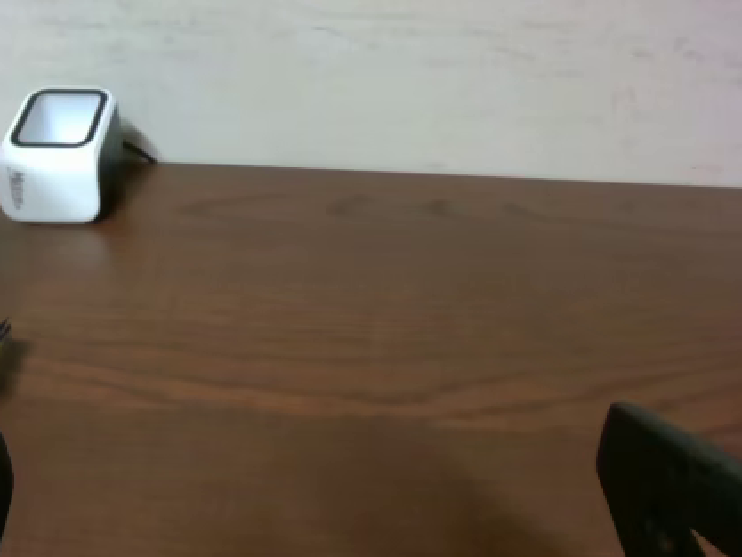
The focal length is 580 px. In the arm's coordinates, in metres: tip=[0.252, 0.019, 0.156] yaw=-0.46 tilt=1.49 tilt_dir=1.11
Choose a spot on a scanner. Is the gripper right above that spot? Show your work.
Scanner: at (57, 153)
Spot straight below the gripper: below the image
Gap right in the image ~ -0.194 m
Gap up in the image ~ 0.383 m
Image right, in the arm's axes = (cos(yaw), sin(yaw)) = (cos(-0.46), sin(-0.46)) = (0.896, -0.444)
Image up, in the arm's axes = (-sin(yaw), cos(yaw)) = (0.444, 0.896)
Move = gap right * image right + gap up * image up = -0.194 * (0.896, -0.444) + 0.383 * (0.444, 0.896) = (-0.004, 0.429) m
Goal = tip + move = (0.252, 0.019) + (-0.004, 0.429) = (0.248, 0.448) m
Length of the move = sqrt((-0.004)**2 + 0.429**2) = 0.429 m
Lined up (within 0.02 m)? 0.429 >= 0.02, so no
